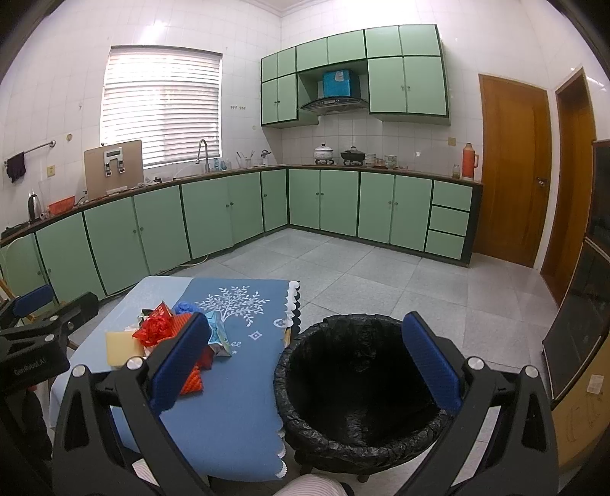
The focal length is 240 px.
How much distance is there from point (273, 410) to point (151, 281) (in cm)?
64.5

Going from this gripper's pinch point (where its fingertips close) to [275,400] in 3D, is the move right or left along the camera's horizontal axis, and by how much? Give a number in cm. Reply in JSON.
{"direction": "left", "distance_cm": 5.4}

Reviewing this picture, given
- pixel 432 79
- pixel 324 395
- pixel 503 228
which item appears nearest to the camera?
pixel 324 395

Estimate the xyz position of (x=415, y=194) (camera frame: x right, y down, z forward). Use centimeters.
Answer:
(96.9, -49.2, 187.4)

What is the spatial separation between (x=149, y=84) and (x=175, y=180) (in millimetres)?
1167

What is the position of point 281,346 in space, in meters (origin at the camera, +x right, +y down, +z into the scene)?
(-0.051, 0.201, 0.453)

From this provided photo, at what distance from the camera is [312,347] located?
1.514 ft

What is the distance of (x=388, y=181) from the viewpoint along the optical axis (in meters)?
1.991

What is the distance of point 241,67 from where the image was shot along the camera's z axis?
87.34 inches

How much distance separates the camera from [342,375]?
0.504 m

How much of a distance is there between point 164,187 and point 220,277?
857mm

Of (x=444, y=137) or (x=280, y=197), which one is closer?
(x=444, y=137)

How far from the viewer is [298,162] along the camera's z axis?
311.5 cm

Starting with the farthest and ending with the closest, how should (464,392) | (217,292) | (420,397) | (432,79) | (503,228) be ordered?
(503,228) → (432,79) → (217,292) → (420,397) → (464,392)

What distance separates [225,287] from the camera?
678mm

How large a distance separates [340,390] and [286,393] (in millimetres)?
232

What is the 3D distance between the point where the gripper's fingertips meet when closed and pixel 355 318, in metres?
0.410

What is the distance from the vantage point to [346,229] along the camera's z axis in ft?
7.997

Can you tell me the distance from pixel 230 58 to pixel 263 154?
1412mm

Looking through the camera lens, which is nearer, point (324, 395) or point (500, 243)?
point (324, 395)

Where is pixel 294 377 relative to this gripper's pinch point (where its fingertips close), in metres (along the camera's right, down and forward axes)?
(-0.023, 0.203, 0.261)

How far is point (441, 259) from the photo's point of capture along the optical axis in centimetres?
190.1

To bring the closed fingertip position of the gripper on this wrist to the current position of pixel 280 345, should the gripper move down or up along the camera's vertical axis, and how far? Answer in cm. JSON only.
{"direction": "down", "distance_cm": 16.4}

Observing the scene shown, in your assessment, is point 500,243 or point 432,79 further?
point 500,243

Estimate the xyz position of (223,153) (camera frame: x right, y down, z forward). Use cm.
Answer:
(-97.2, -112.4, 244.5)

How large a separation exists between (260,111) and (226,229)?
68.66 inches

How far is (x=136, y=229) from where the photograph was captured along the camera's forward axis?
142.8 cm
